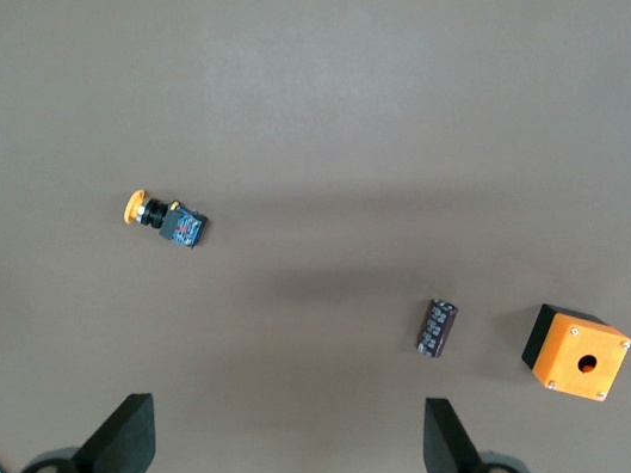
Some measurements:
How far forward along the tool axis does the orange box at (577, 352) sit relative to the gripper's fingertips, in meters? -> about 0.315 meters
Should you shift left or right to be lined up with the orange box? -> right
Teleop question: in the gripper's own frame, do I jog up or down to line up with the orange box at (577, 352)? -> down
